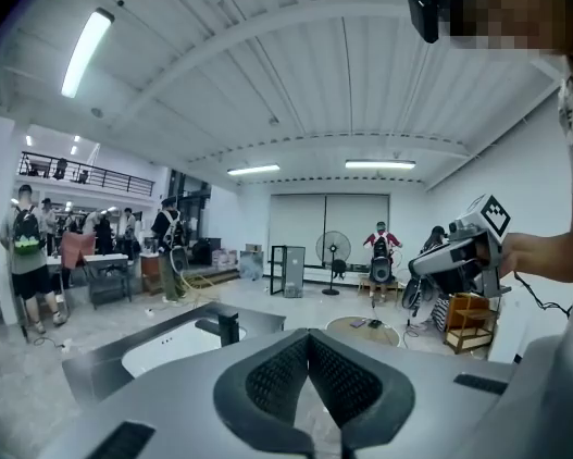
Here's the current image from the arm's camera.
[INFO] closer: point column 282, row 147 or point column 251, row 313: Point column 251, row 313.
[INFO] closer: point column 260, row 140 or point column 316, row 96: Point column 316, row 96.
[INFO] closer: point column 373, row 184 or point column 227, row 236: Point column 373, row 184.
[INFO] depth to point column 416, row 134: 6.2 ft.
